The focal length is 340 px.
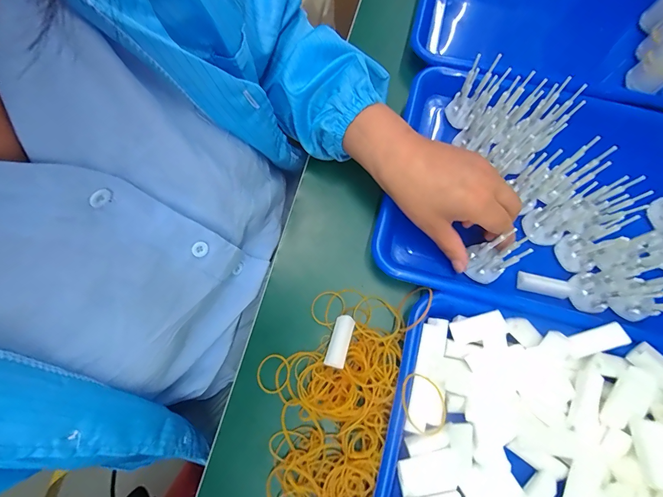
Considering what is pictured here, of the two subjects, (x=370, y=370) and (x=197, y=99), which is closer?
(x=197, y=99)

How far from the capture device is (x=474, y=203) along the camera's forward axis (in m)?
0.28

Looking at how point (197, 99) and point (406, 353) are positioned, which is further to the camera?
point (406, 353)

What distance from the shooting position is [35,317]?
183 millimetres

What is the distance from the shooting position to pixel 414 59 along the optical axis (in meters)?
0.41

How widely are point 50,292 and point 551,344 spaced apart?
366 millimetres

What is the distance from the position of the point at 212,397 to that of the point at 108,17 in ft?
1.24

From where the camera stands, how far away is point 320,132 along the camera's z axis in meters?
0.32

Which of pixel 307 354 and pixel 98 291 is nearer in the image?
pixel 98 291

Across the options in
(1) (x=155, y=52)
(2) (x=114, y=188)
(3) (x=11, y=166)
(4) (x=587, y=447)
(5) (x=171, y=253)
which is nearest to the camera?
(3) (x=11, y=166)

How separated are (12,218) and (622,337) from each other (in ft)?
1.38

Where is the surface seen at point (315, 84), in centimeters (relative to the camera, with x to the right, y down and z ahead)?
(-1.5, -15.4, 31.8)

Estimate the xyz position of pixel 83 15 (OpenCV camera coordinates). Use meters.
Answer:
(-0.118, -0.111, 0.161)

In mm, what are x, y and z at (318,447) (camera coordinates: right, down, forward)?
(-11, 172, 291)

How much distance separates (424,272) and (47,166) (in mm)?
283

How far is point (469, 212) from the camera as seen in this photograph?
28.2 cm

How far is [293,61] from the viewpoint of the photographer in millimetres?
307

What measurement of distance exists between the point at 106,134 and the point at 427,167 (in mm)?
229

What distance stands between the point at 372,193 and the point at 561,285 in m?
0.20

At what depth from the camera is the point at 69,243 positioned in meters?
0.19

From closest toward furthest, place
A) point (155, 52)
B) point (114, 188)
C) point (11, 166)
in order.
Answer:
point (11, 166) → point (155, 52) → point (114, 188)

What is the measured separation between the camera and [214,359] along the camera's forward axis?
0.34m

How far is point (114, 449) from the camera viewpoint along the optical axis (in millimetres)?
220
